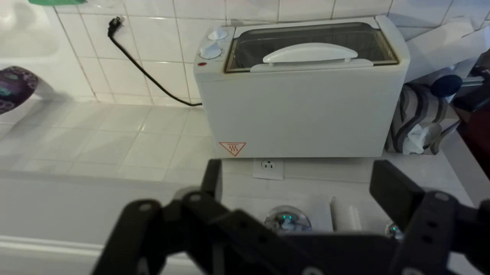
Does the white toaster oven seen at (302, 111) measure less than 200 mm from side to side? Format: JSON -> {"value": false}
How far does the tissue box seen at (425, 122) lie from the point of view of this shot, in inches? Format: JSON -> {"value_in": 24.0}
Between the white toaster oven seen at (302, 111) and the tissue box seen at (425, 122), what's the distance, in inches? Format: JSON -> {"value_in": 11.7}
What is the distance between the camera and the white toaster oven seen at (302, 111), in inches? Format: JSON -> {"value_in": 20.5}
